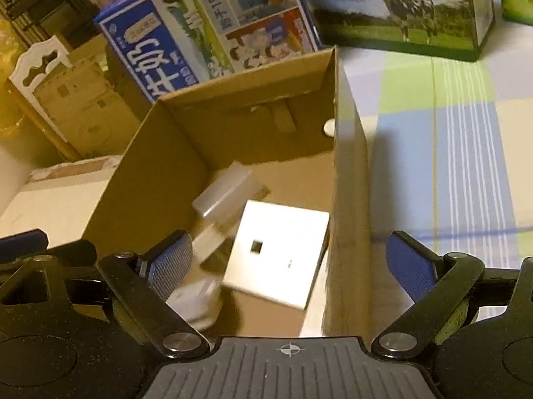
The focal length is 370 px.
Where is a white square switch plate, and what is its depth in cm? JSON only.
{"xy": [278, 246], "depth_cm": 32.7}
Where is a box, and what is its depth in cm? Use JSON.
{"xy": [226, 13], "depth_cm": 47.0}
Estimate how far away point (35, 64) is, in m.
1.201
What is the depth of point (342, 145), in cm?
24.4
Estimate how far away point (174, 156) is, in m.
0.413
